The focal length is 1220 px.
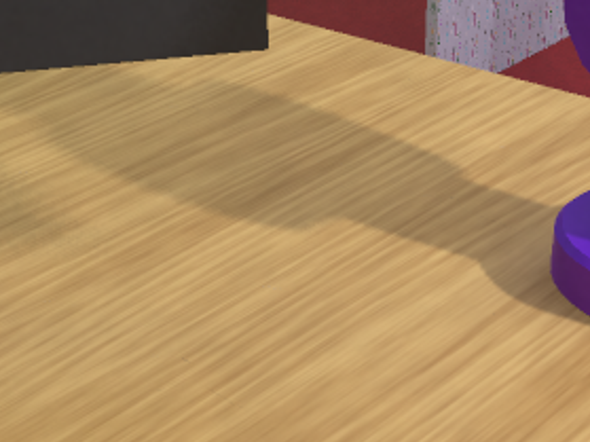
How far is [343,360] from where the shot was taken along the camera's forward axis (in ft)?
2.17

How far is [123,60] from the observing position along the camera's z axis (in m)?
0.68

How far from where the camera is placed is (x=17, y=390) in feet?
2.10

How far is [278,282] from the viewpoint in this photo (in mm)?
734

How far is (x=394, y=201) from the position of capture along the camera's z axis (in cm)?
82.2
